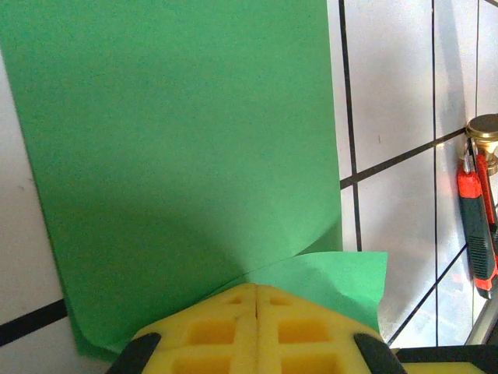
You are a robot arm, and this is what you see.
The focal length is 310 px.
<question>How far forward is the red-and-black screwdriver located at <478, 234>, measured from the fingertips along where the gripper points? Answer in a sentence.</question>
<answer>The red-and-black screwdriver located at <478, 234> lies ahead of the gripper tips, along the gripper axis, by 13.7 cm.</answer>
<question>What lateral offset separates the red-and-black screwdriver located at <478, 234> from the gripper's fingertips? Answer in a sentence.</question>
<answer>The left/right displacement of the red-and-black screwdriver located at <478, 234> relative to the tool tip is 18.5 cm right.</answer>
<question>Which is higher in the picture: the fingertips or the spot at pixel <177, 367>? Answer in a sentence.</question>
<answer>The fingertips are higher in the picture.</answer>
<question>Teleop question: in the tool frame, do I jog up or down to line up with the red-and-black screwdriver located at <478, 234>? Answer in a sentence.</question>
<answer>To aim directly at the red-and-black screwdriver located at <478, 234>, the end effector must shift, in its own frame, down.</answer>
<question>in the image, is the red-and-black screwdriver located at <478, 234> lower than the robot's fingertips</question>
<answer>No.</answer>
